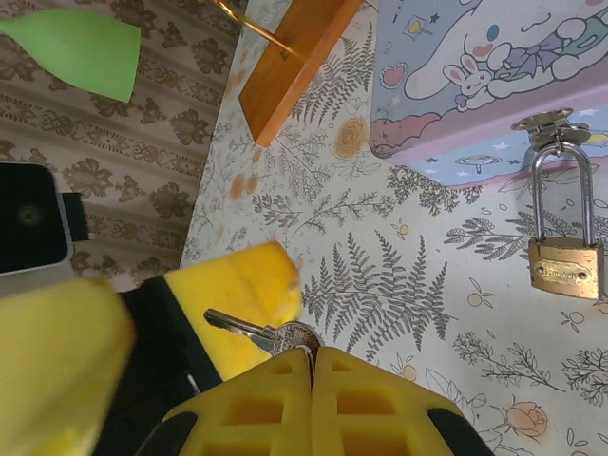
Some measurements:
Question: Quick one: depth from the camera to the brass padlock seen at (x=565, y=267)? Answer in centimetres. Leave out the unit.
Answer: 17.4

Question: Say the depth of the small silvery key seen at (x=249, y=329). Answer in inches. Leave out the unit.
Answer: 4.7

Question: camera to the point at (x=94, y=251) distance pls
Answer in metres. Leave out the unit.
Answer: 0.619

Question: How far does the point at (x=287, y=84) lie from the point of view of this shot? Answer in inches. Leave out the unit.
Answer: 16.9

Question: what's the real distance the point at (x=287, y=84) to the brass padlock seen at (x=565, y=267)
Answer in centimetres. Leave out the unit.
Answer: 34.8

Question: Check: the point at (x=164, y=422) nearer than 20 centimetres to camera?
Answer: yes

